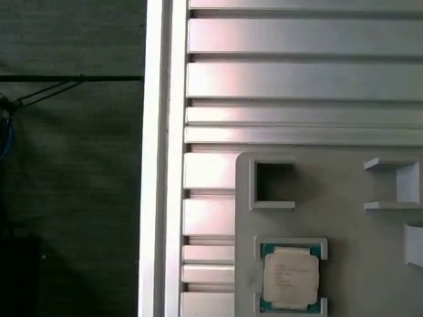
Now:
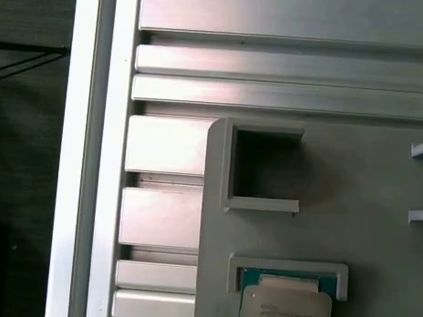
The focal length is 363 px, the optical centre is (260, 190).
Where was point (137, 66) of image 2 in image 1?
[187, 121]
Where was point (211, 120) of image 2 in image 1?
[236, 153]
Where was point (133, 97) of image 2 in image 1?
[185, 141]
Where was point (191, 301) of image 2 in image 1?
[232, 268]
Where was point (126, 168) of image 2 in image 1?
[184, 187]
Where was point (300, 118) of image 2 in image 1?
[293, 149]
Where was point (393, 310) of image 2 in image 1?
[357, 265]
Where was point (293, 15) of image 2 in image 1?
[284, 82]
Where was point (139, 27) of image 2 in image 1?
[187, 96]
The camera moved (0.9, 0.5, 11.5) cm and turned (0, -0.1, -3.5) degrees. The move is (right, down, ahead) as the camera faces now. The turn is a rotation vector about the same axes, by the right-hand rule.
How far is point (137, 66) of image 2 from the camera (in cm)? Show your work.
Same point in image 1: (187, 121)
Lens distortion: small
With the camera's turn undone = (187, 121) rotated by (0, 0.1, 3.5) degrees = (192, 117)
Parallax in x = 192 − 137 = 55 px
Pixels from centre = 192 − 260 = -68 px
Depth = (focal length × move right − pixels from centre × move ahead) ÷ parallax = (363 × 0.9 − (-68) × 11.5) ÷ 55 = (326.7 − (-782)) ÷ 55 = 1108.7 ÷ 55 = 20.2 cm
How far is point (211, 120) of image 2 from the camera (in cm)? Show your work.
Same point in image 1: (236, 153)
Lens distortion: small
With the camera's turn undone = (236, 153) rotated by (0, 0.1, 3.5) degrees = (239, 152)
Parallax in y = 152 − 120 = 32 px
Pixels from centre = 152 − 190 = -38 px
Depth = (focal length × move down − pixels from centre × move ahead) ÷ parallax = (363 × 0.5 − (-38) × 11.5) ÷ 32 = (181.5 − (-437)) ÷ 32 = 618.5 ÷ 32 = 19.3 cm
